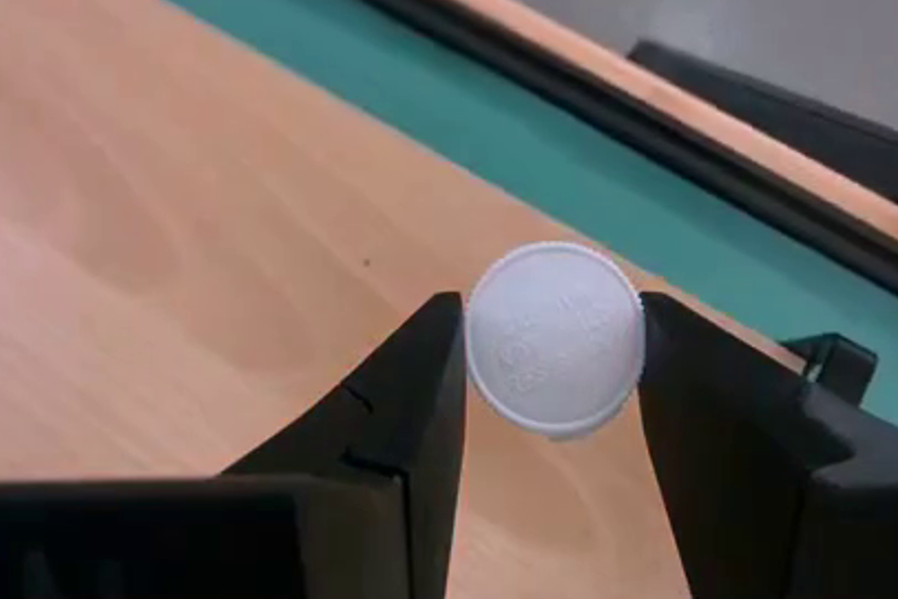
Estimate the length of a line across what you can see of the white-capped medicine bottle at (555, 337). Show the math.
Real size ≈ 2.7 cm
Edge pixels: (555, 242), (555, 438)
Size in pixels = 438 − 242 = 196 px
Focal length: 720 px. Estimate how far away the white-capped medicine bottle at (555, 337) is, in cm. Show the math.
Depth = focal length × real size / size in pixels = 720 × 2.7 / 196 = 9.9 cm
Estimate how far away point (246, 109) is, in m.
0.215
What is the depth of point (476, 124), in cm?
36.6
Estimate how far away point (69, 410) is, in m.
0.197
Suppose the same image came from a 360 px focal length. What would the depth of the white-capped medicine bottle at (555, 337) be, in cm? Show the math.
Depth = focal length × real size / size in pixels = 360 × 2.7 / 196 = 5.0 cm
